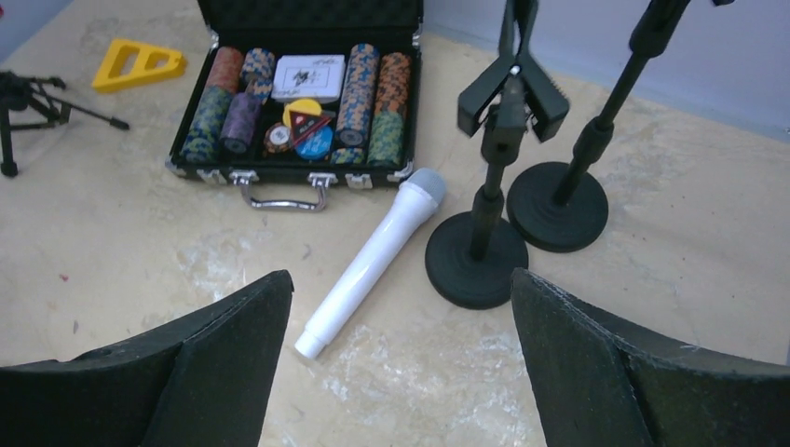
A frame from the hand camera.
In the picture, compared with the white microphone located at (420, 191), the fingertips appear lower.
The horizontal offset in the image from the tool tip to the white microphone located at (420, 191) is 2 centimeters to the right.
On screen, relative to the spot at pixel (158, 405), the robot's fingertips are higher.
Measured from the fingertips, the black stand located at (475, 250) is 27 centimeters away.
